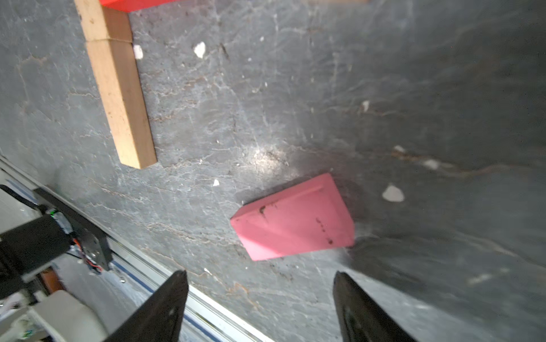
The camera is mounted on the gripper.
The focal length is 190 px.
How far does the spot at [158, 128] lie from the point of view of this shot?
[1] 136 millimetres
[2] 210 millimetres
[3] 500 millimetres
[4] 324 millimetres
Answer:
[1]
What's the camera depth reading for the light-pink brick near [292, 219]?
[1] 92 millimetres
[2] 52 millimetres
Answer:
[1]
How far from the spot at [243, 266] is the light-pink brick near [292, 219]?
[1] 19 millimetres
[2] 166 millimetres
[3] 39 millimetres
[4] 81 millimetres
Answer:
[4]
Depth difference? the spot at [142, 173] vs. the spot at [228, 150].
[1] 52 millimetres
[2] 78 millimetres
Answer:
[1]
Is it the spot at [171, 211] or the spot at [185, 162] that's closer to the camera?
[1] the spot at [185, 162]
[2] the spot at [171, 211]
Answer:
[1]
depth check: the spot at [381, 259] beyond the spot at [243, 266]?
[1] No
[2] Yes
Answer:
[1]
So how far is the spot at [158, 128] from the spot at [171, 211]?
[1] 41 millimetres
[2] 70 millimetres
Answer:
[2]
